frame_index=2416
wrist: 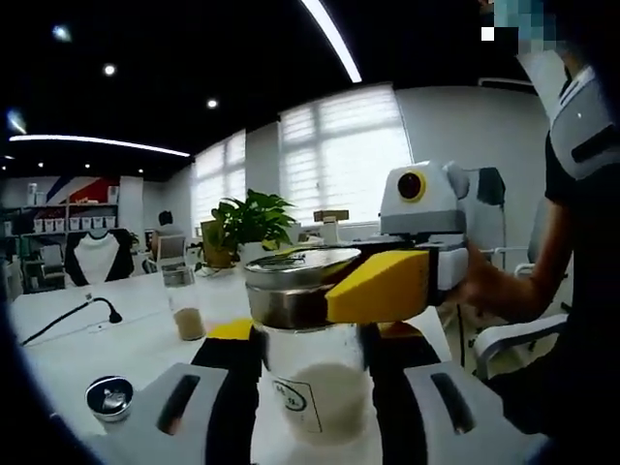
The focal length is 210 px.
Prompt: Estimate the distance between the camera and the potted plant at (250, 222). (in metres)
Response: It's 0.81 meters away.

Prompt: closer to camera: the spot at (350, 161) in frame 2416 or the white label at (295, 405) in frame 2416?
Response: The white label at (295, 405) in frame 2416 is closest.

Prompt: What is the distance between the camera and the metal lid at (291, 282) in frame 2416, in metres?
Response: The depth is 0.07 meters.

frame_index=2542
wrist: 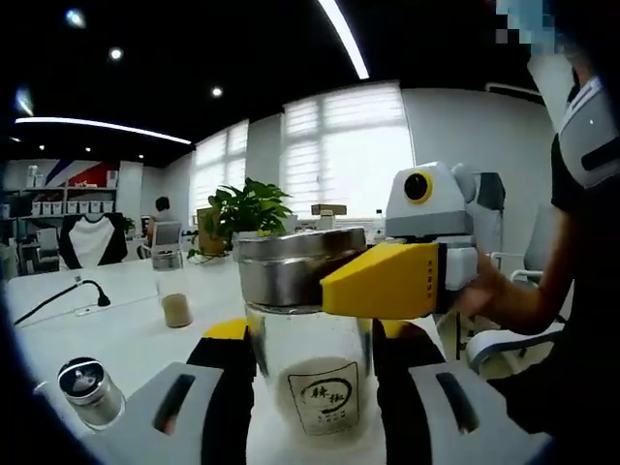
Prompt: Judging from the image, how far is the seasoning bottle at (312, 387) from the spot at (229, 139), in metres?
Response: 3.78 meters or so.

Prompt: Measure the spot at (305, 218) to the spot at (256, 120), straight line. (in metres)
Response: Straight line: 1.80 meters.

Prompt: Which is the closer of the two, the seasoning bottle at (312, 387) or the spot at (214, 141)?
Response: I'd say the seasoning bottle at (312, 387).

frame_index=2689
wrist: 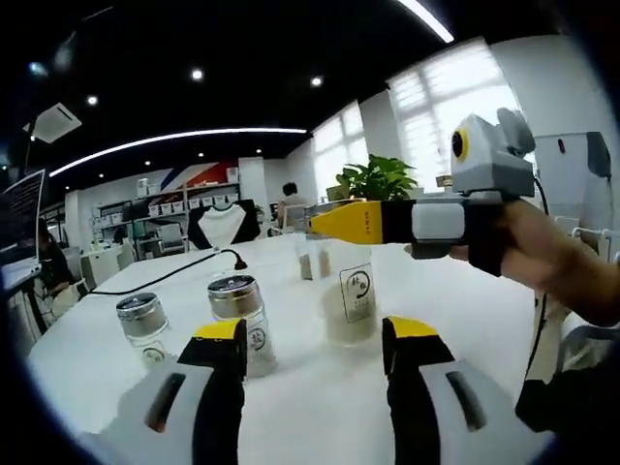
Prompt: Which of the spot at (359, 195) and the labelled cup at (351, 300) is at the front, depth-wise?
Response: The labelled cup at (351, 300) is closest.

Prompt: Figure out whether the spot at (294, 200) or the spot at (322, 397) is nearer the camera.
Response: The spot at (322, 397) is closest.

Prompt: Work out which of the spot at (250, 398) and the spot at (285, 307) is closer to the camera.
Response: That's the spot at (250, 398).

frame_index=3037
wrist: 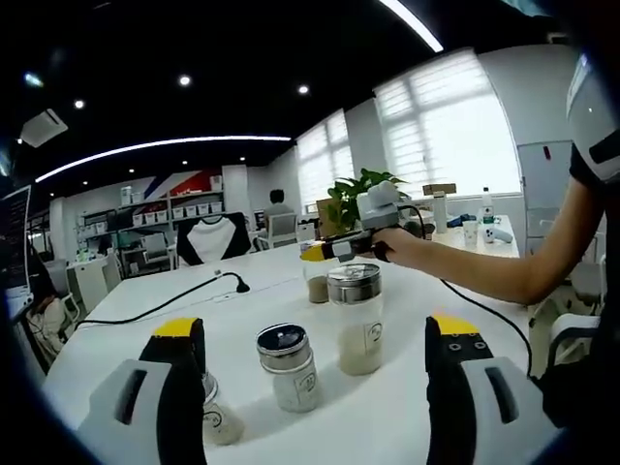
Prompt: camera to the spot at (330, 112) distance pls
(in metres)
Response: It's about 3.20 meters away.

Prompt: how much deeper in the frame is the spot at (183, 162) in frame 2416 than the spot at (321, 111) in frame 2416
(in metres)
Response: That's about 1.38 meters.

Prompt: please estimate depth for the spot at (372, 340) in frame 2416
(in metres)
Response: About 0.08 meters from the camera.

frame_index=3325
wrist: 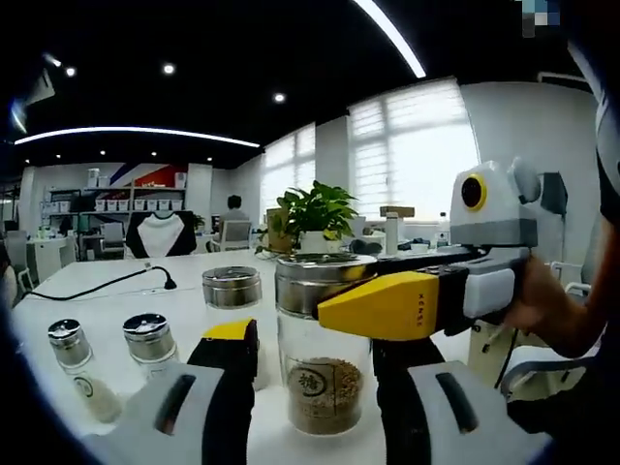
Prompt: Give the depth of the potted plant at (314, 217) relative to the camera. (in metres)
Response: It's roughly 0.89 meters from the lens.

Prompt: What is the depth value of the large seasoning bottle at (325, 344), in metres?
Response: About 0.09 meters from the camera.

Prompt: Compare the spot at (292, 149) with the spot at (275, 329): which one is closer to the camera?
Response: The spot at (275, 329) is the nearer one.

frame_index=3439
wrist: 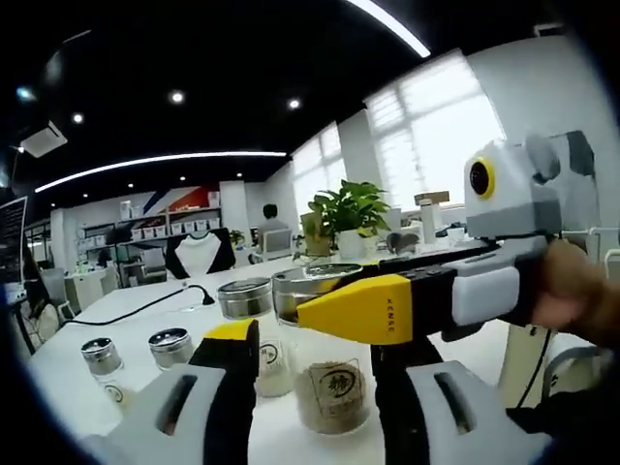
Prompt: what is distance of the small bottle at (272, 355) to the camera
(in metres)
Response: The camera is 0.16 meters from the small bottle at (272, 355).

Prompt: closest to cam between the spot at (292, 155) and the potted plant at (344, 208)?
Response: It looks like the potted plant at (344, 208) is nearer.

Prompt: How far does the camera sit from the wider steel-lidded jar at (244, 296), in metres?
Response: 0.16 meters, roughly.

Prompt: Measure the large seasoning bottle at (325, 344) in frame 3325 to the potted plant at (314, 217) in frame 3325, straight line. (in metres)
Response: Roughly 0.81 meters.

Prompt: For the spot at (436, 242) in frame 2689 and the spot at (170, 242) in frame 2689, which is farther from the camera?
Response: Looks like the spot at (170, 242) in frame 2689.

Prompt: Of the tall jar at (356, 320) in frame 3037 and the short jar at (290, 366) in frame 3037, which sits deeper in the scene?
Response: Probably the tall jar.

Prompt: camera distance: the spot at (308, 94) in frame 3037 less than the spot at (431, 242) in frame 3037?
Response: no

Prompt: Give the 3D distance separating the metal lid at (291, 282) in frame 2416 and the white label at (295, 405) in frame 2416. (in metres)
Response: ~0.07 meters

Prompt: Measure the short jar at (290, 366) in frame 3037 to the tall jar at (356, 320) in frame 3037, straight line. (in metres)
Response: roughly 0.08 meters

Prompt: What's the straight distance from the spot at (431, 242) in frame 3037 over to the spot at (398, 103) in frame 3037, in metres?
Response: I'd say 2.70 meters.

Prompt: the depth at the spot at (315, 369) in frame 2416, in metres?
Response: Maybe 0.07 meters.

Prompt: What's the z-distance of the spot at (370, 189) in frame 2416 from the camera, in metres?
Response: Estimated at 2.23 meters.

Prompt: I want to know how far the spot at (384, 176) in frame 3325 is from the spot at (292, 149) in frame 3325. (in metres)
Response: The distance is about 1.96 meters.

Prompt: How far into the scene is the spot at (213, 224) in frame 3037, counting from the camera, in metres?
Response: It's about 1.13 meters away.

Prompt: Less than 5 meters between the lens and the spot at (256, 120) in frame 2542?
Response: yes

